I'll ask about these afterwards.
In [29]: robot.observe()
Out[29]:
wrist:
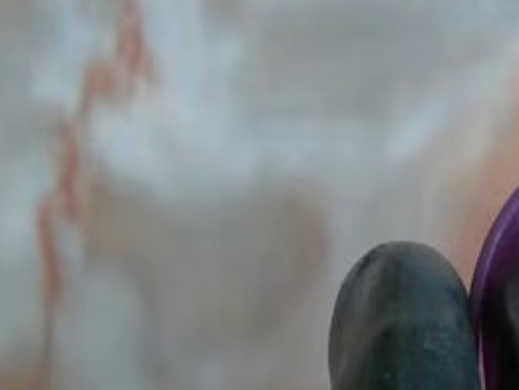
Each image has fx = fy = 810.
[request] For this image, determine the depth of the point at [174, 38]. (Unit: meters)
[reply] 0.290 metres from the camera.
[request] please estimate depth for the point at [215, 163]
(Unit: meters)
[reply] Maybe 0.246 metres.
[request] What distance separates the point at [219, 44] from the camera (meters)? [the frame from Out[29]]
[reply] That's 0.290 metres.
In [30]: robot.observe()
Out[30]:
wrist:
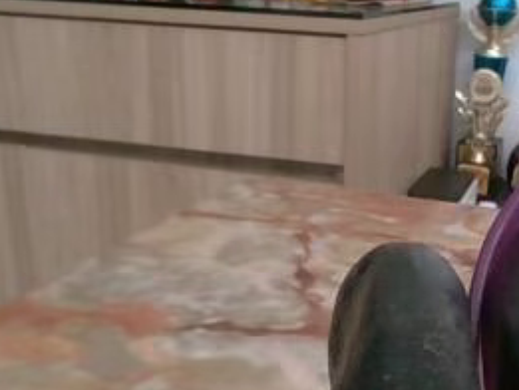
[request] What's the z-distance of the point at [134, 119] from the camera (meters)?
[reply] About 1.094 metres from the camera.
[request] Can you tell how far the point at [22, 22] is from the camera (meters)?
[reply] 1.126 metres from the camera.
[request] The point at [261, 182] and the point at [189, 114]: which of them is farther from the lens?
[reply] The point at [189, 114] is the farther one.
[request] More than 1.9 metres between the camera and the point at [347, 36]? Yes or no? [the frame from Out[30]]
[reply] No
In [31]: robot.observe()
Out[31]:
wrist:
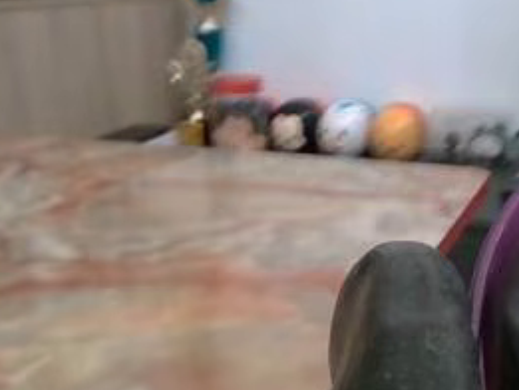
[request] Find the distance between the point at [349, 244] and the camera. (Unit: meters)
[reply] Its depth is about 0.675 metres.
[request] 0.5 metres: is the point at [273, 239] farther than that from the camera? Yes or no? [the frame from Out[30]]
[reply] Yes
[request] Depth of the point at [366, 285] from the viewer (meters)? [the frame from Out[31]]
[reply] That's 0.087 metres.
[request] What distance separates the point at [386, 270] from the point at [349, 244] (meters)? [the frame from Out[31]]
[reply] Straight line: 0.592 metres.
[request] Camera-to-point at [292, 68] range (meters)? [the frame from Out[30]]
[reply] 0.986 metres.
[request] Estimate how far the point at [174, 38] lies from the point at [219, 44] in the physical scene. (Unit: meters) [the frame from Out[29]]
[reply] I get 0.015 metres.
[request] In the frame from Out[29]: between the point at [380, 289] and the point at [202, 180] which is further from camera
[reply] The point at [202, 180] is deeper.
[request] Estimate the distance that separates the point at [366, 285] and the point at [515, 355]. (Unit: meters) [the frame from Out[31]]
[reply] Roughly 0.020 metres in a straight line.
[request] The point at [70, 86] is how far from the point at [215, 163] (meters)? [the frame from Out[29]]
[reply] The distance is about 0.054 metres.
